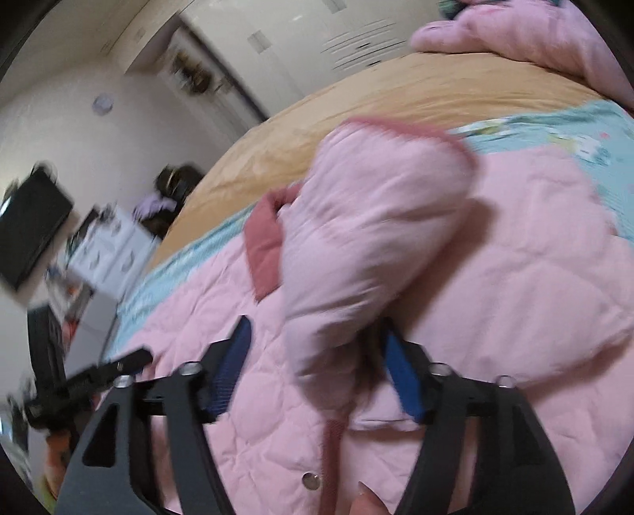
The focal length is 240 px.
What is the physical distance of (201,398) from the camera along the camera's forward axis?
0.064 metres

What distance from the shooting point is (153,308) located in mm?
471

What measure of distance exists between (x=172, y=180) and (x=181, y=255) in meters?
1.659

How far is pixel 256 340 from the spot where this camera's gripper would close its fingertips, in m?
0.125

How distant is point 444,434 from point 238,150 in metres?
1.295

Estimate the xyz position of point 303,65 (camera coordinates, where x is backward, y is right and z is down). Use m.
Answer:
(-1.715, -0.105, -1.799)

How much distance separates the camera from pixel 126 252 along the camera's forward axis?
1.217 metres

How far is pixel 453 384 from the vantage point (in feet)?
0.203

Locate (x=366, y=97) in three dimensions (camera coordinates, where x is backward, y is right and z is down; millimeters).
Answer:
(-646, 165, -529)

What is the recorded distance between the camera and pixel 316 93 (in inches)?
47.57

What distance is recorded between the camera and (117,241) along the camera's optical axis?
45.98 inches

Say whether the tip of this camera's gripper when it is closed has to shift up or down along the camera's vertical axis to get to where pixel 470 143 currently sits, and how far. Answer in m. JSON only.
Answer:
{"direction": "up", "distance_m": 0.200}

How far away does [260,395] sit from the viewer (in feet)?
0.611

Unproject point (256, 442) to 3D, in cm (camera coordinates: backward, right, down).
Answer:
(-15.6, -4.8, 15.0)

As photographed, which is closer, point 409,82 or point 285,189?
point 285,189

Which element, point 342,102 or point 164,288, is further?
point 342,102

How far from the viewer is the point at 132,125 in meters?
1.647

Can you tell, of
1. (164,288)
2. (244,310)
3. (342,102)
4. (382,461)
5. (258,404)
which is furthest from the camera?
(342,102)

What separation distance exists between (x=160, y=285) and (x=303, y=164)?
46.0 centimetres

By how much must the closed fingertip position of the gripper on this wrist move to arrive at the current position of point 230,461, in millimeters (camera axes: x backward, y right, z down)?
(-19, -75, 139)

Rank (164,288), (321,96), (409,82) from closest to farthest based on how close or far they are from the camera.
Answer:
(164,288) < (409,82) < (321,96)

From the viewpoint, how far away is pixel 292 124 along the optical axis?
87.2cm

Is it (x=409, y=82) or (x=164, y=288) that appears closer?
(x=164, y=288)

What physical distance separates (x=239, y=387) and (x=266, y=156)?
0.701 m

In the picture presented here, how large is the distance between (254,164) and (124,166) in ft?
5.924

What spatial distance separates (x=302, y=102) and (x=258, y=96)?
3.781 feet

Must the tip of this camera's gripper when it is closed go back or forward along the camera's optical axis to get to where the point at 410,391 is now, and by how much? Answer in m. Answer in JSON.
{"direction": "back", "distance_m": 0.058}
